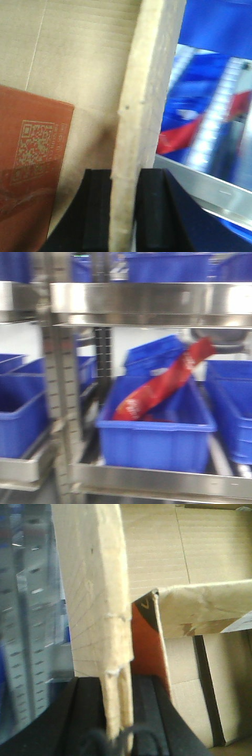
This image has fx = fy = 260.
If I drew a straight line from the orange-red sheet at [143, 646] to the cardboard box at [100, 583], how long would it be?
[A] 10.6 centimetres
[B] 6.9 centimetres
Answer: B
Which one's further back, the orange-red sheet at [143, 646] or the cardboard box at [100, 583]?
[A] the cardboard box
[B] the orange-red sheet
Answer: B
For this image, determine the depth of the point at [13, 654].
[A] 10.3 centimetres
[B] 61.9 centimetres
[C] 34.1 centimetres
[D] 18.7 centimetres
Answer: B
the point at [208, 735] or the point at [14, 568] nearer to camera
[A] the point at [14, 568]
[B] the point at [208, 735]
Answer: B
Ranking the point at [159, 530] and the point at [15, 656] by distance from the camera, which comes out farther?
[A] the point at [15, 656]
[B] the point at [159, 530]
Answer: A
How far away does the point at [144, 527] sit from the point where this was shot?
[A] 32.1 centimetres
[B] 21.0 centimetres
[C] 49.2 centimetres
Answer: A
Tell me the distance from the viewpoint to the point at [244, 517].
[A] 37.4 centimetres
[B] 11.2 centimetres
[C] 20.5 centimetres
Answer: A
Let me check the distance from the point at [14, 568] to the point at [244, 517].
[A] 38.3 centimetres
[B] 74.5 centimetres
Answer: A
